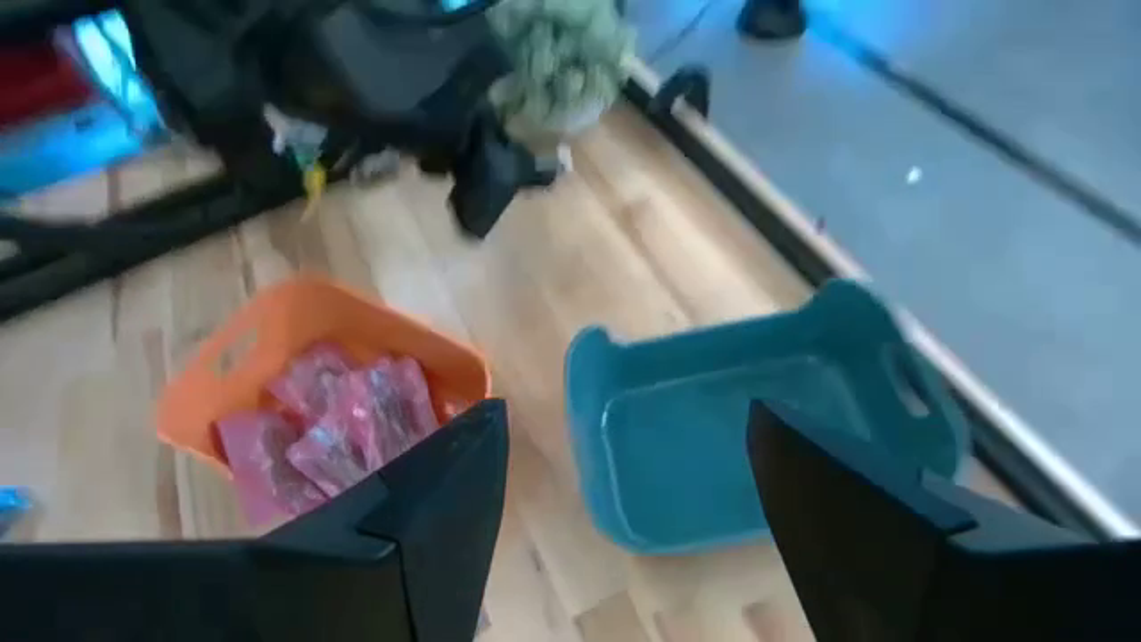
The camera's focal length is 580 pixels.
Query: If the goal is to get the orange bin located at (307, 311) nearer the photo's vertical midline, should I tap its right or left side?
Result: left
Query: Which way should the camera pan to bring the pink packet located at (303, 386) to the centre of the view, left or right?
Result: left
